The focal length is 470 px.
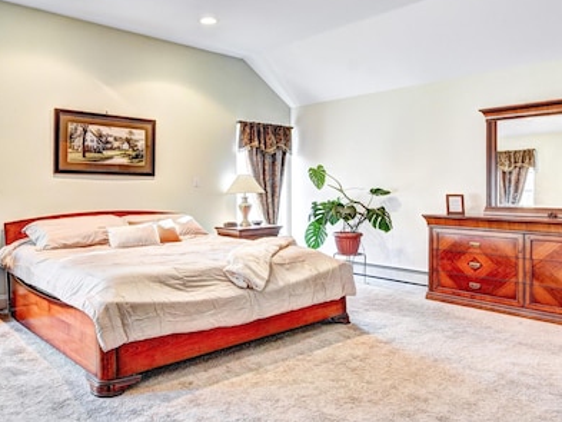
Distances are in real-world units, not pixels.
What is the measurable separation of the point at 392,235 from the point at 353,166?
3.31 feet

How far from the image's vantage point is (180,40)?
5236 mm

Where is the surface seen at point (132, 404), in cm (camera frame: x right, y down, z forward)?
(-78, 100, 246)

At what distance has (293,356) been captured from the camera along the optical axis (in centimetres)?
319

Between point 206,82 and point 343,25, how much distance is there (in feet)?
5.85

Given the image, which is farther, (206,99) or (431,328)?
(206,99)

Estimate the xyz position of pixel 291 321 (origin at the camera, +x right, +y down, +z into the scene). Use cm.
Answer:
(6, 81, 357)

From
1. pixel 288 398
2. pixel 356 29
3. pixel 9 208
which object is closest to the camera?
pixel 288 398

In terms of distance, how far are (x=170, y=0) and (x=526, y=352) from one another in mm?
3945

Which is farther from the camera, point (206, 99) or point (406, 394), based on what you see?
point (206, 99)

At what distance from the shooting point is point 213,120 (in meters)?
5.73

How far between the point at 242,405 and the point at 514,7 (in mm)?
3879

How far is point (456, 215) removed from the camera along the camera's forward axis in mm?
5017

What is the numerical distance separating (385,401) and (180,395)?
3.57 ft

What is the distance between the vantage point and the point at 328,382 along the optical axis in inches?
111

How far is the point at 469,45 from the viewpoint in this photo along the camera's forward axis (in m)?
4.71

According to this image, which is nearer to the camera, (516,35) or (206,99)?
(516,35)

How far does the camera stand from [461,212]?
513cm

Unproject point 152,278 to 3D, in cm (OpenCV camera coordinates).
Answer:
(-79, 41, 284)

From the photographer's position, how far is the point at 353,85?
19.4ft

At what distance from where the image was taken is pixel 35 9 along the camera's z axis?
4.22 m

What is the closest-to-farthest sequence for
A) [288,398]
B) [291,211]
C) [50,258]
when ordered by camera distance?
[288,398]
[50,258]
[291,211]

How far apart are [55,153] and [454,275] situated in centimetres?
406
